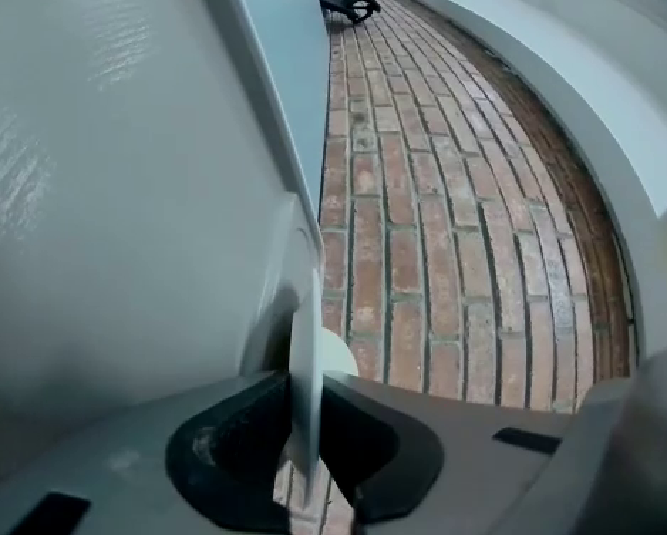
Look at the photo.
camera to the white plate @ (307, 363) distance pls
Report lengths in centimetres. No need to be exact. 9
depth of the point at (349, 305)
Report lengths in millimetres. 338
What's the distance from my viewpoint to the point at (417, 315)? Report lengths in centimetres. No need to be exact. 32
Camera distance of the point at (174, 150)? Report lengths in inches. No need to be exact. 2
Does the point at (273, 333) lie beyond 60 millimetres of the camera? yes
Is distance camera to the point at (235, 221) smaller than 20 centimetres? yes
